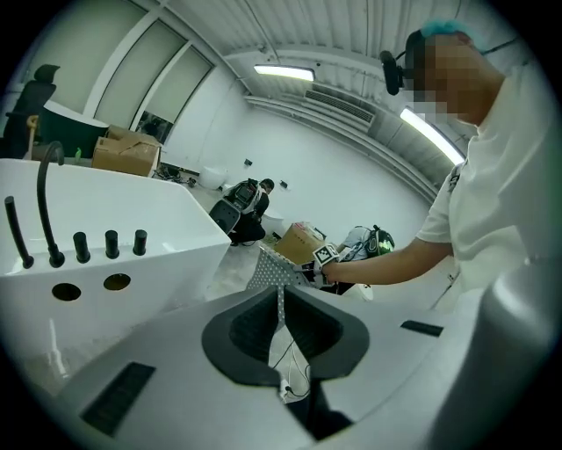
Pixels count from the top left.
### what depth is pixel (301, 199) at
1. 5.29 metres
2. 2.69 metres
2. 2.69 metres

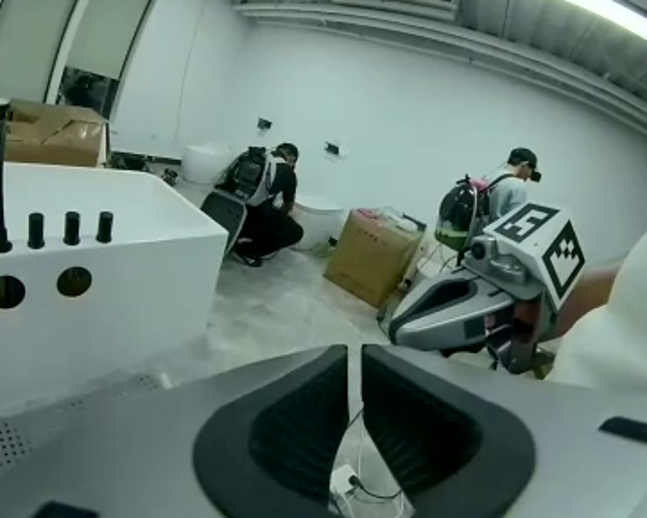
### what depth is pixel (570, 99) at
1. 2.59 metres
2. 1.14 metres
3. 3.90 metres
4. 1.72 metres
4. 1.72 metres

